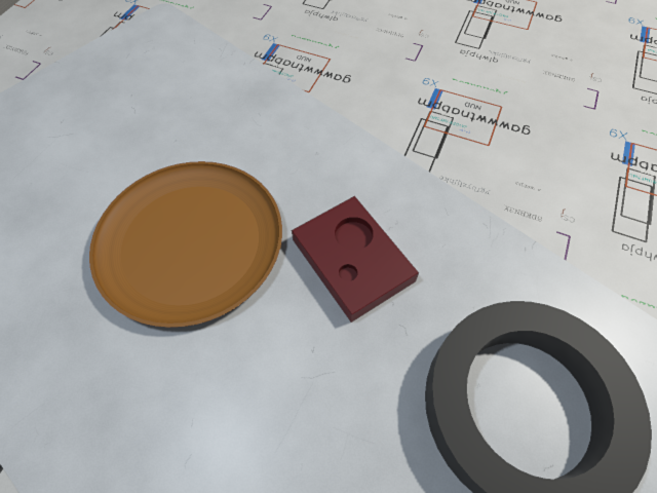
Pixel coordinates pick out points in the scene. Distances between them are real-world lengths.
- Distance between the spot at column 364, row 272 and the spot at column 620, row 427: 159 millimeters
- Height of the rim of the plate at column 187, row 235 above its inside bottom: 8 millimeters
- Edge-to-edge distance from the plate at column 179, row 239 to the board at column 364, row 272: 6 millimeters
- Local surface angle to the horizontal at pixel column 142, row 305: 18 deg
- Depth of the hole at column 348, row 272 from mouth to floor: 5 millimeters
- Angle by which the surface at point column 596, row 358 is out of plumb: 89 deg
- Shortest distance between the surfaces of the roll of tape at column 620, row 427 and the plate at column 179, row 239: 115 millimeters
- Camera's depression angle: 61 deg
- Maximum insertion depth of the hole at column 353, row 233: 7 millimeters
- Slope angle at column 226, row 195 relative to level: 2 deg
